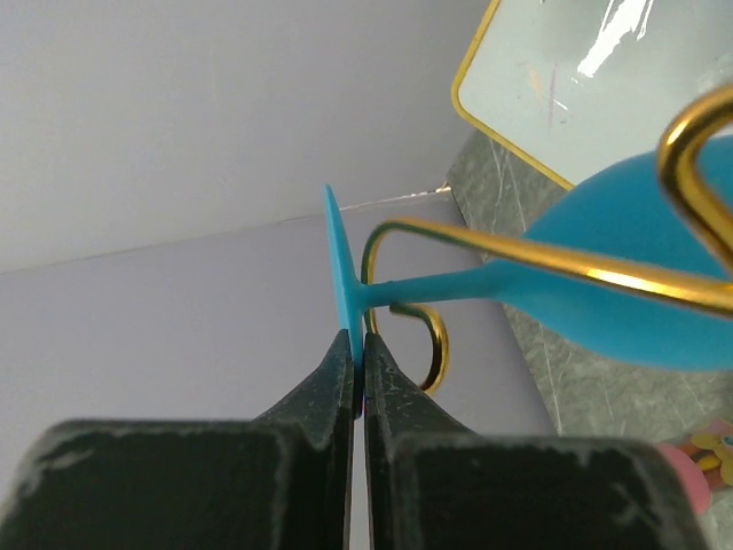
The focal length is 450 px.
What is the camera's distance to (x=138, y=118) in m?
0.369

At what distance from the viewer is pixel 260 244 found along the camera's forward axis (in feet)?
1.865

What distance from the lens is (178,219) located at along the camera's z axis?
509 millimetres

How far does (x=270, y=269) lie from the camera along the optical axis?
558mm

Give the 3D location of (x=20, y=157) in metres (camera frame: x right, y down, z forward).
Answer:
(-0.284, -0.099, 0.365)

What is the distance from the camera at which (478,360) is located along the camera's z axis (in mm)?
572

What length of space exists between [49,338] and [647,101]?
1.868ft

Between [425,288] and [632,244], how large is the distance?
0.059 m

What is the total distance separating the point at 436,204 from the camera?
0.655 meters

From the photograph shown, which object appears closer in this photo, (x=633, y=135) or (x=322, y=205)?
(x=633, y=135)

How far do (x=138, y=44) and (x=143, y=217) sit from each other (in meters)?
0.215

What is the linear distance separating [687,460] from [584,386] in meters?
0.198

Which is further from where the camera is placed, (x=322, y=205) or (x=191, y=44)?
(x=322, y=205)

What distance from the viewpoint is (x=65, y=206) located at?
0.431 m

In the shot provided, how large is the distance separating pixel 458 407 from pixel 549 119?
1.172 ft

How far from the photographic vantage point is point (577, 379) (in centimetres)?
47.0

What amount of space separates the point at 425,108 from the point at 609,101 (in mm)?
237

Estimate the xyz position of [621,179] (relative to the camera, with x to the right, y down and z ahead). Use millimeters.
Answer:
(76, -29, 132)

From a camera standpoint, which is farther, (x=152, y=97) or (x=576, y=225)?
(x=152, y=97)

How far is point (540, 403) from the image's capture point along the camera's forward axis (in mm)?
566

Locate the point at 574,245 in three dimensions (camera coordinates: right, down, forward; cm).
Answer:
(6.1, -0.9, 13.1)

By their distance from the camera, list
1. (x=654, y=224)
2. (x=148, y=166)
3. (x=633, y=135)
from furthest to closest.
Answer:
(x=148, y=166) → (x=633, y=135) → (x=654, y=224)

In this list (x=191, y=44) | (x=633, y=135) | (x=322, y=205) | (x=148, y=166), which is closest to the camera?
(x=633, y=135)
